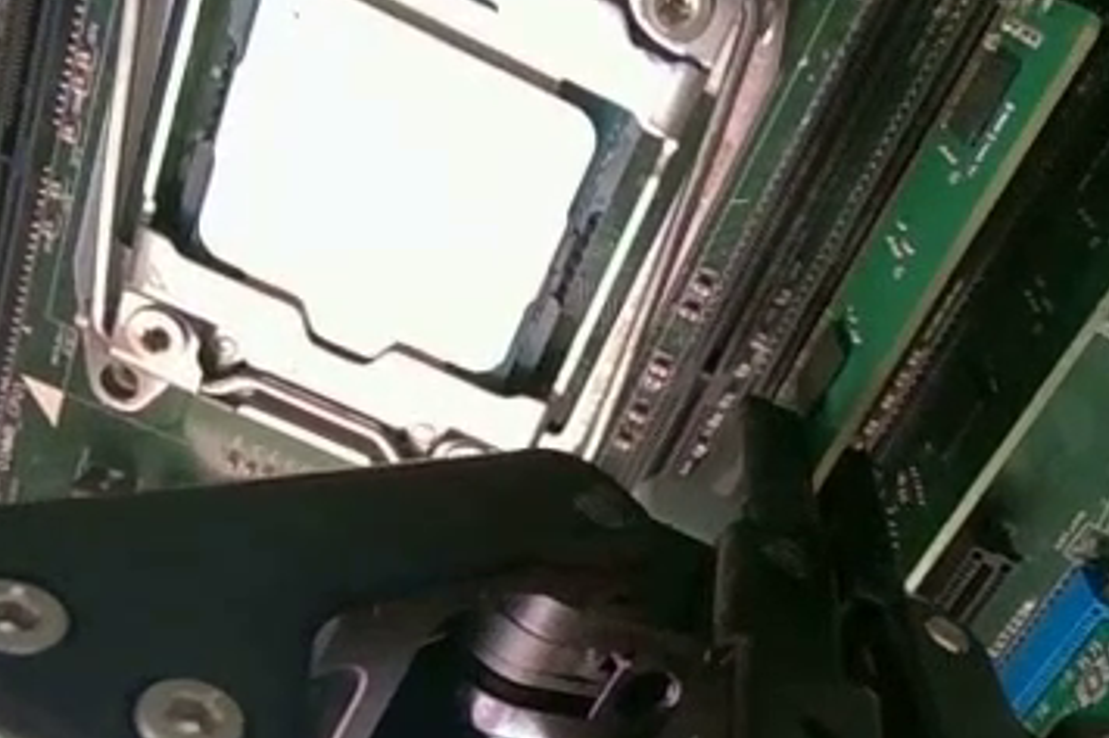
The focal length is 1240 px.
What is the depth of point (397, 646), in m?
0.101
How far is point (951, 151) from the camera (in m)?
0.149
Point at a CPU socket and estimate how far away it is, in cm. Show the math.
Pixel: (453, 98)
Opposite edges: (136, 91), (727, 187)
Size in the image = √((727 − 136)² + (187 − 91)²) = 599 px
Actual size ≈ 7.5 cm
Distance from the camera = focal length × actual size ÷ size in the image = 1240 × 7.5 ÷ 599 = 15.5 cm
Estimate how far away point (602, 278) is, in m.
0.163
